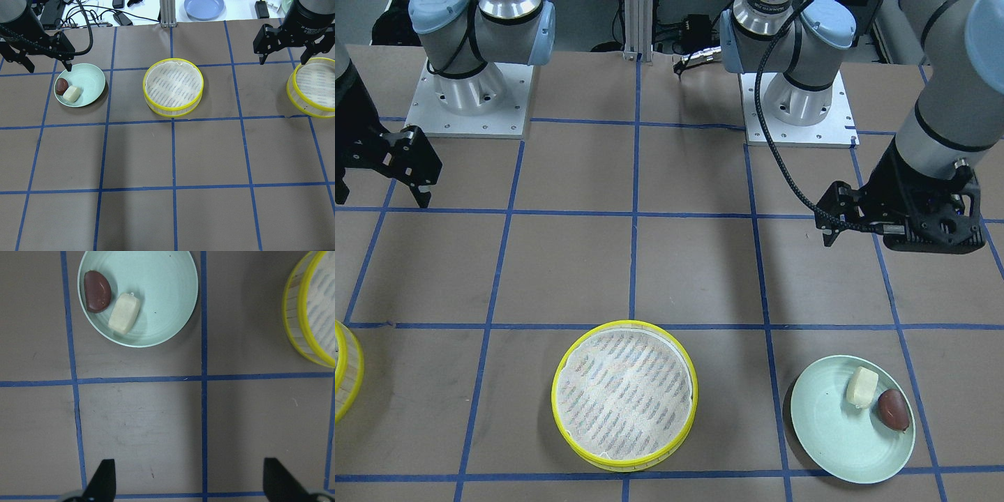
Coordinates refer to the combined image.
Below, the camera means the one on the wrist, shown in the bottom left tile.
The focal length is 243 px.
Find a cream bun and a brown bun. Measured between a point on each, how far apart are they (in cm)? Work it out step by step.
Cream bun: at (125, 312), depth ≈ 39.6 cm
Brown bun: at (97, 290), depth ≈ 38.7 cm
Offset across the image ≈ 5.4 cm
Depth offset = 39.6 − 38.7 = 0.9 cm
Total distance = √(offset across the image² + depth offset²) = √(5.4² + 0.9²) = 5.5 cm
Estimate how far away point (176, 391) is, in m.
0.45
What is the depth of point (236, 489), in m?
0.48
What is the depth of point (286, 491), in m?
0.12
